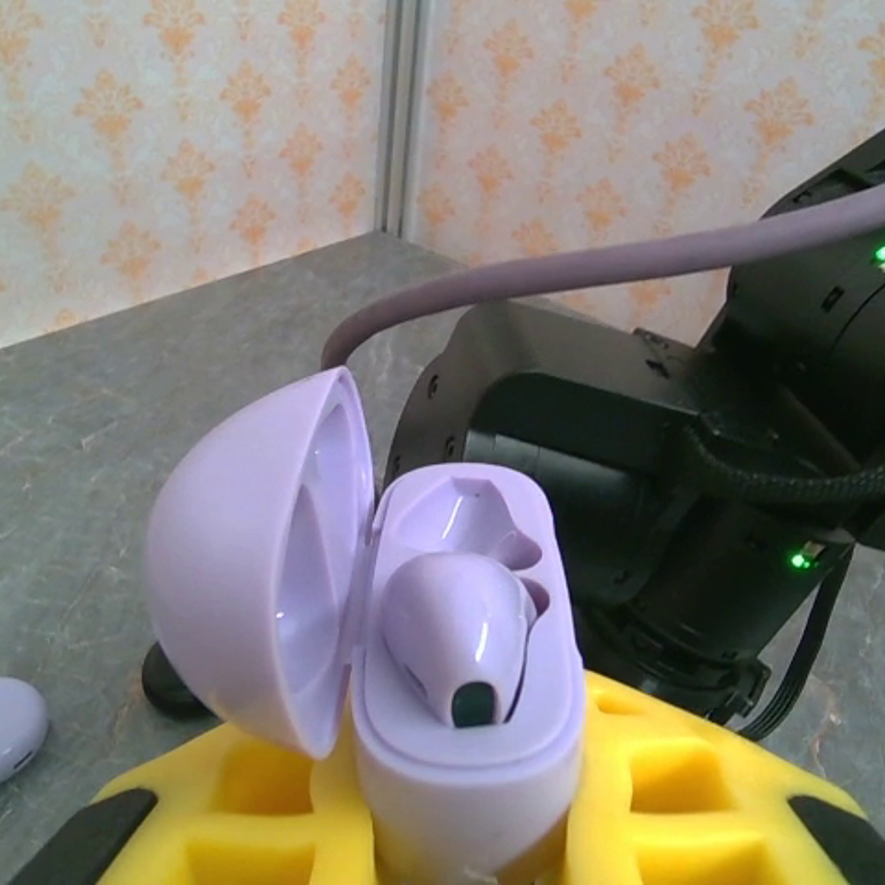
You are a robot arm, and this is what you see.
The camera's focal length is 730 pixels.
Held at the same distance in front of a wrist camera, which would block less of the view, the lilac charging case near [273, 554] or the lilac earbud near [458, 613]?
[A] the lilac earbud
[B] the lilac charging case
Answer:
A
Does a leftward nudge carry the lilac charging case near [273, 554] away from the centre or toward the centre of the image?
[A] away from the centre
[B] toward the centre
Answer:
A
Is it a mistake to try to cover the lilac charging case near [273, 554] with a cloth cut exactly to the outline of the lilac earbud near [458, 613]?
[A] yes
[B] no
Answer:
A
